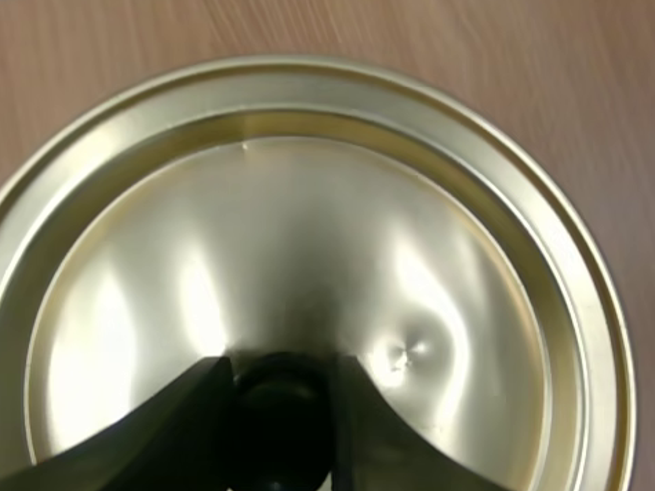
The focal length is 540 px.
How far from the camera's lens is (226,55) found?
0.26 m

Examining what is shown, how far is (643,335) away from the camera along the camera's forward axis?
229 millimetres

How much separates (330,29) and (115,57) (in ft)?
0.35

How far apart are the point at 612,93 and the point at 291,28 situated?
153mm

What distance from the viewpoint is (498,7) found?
24.9 centimetres

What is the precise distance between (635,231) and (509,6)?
0.12m

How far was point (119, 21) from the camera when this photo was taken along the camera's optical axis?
0.27 metres

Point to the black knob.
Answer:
[283,440]

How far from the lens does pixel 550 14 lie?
24.6 centimetres

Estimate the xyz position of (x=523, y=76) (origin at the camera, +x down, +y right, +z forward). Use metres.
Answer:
(-0.078, 0.091, 0.245)

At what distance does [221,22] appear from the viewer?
10.26 inches

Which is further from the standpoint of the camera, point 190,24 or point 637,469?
point 190,24

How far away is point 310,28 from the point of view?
0.840 ft

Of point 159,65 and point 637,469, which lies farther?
point 159,65

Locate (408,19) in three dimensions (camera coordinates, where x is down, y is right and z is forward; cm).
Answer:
(-10.7, 3.9, 25.2)

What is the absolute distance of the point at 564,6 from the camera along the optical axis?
0.25m
